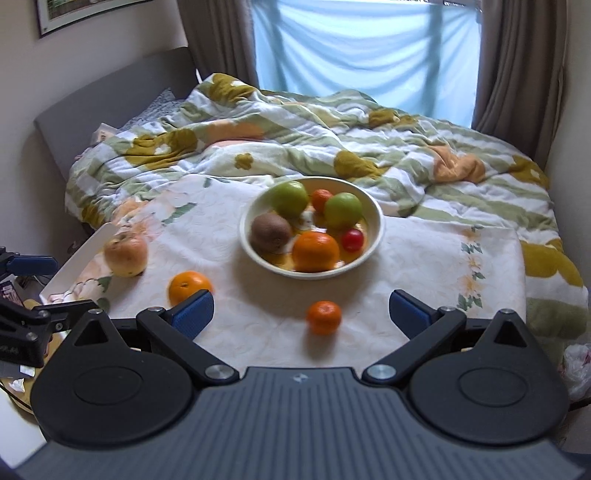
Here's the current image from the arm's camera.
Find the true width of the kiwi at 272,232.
2.1 inches
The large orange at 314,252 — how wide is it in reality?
2.1 inches
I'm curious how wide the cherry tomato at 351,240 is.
1.1 inches
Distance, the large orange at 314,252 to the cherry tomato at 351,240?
2.4 inches
